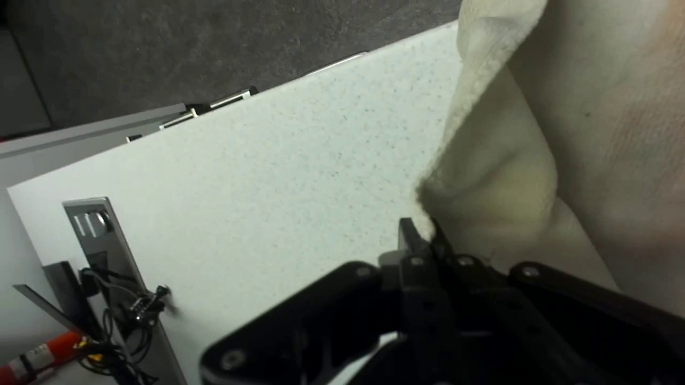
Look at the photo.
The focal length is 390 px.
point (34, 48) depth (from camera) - 351.3 cm.
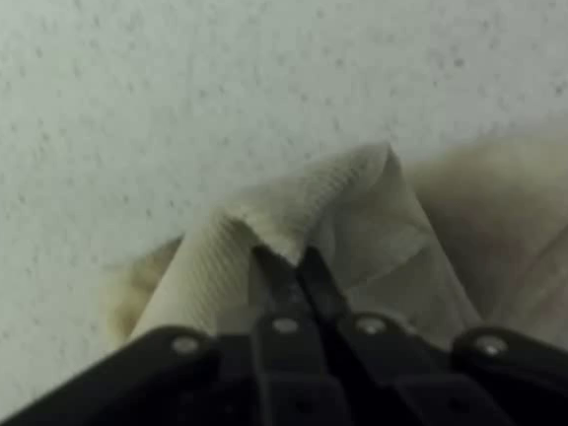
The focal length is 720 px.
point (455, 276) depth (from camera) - 23.5 cm.
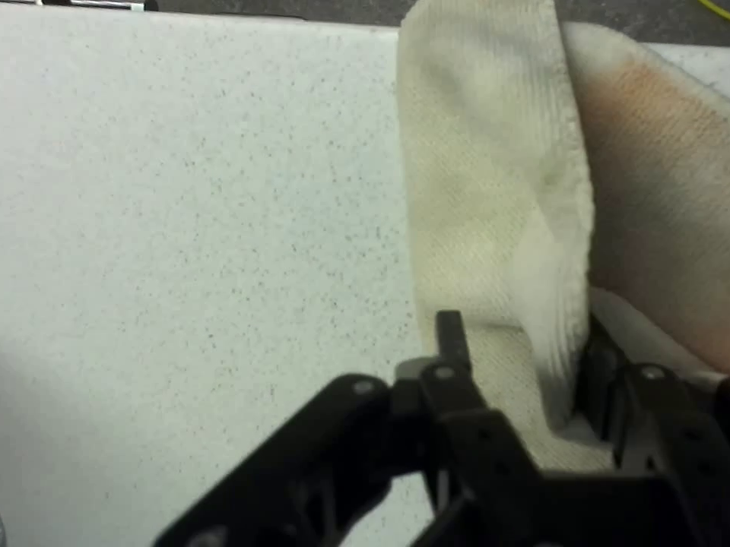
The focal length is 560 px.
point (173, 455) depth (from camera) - 36.6 cm.
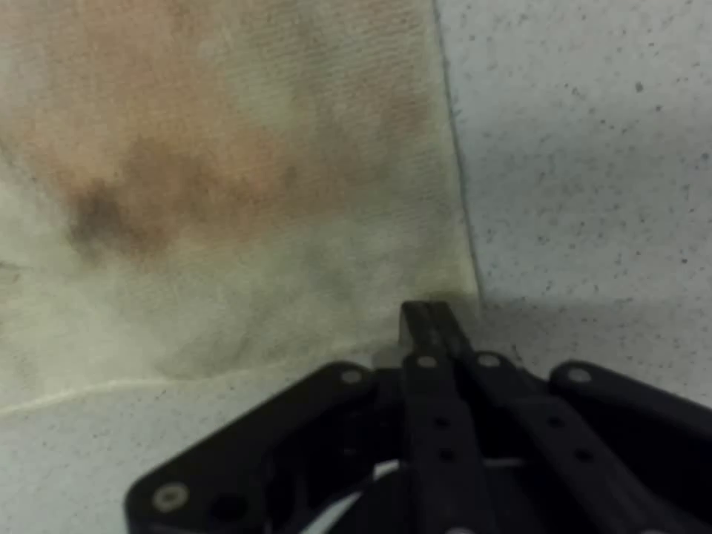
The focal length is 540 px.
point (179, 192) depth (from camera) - 15.5 cm.
